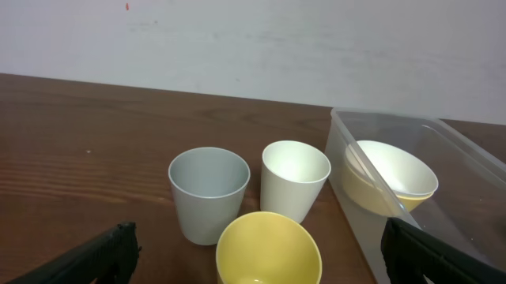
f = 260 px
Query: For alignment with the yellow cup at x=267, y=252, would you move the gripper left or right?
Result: right
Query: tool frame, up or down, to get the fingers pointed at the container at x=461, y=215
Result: down
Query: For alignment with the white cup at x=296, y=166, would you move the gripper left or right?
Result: right
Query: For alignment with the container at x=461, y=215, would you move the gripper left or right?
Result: right
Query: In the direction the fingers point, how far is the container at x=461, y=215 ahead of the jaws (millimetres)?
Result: 195
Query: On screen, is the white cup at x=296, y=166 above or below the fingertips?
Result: above
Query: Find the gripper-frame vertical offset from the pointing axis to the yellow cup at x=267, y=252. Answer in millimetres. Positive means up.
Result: -115
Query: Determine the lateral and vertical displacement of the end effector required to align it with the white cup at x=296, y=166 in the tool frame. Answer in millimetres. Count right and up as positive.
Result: [51, -97]
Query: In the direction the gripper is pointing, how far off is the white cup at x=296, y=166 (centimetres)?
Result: 20.5
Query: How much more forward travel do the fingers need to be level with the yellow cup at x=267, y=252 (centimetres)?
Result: 9.0
